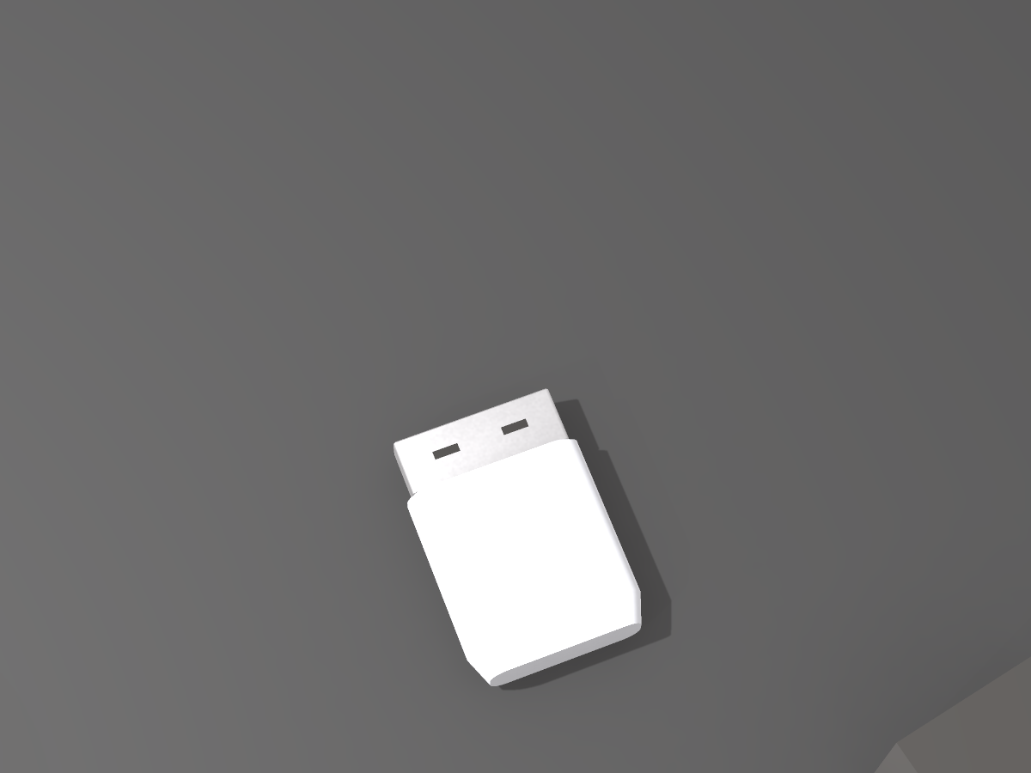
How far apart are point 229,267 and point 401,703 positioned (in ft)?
0.318

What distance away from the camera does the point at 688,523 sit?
1.437ft

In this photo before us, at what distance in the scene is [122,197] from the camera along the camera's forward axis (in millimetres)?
463

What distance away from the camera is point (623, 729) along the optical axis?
423 millimetres

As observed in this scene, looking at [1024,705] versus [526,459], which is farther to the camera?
[526,459]

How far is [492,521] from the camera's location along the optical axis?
0.426 m

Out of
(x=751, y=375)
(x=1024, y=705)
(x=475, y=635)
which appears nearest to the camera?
(x=1024, y=705)

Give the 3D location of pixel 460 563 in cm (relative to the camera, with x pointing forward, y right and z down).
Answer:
(42.3, -1.0, 3.3)

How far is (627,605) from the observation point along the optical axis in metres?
0.421

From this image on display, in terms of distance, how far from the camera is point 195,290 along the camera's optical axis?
45.5 centimetres

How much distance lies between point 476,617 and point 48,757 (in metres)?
0.084

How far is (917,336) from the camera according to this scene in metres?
0.453

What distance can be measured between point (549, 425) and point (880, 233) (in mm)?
83

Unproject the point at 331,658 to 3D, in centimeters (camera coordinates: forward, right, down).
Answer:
(42.7, -3.5, 5.1)

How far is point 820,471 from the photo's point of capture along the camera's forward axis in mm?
442

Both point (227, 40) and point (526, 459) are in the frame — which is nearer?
point (526, 459)

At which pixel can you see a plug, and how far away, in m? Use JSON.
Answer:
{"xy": [518, 538], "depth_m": 0.425}
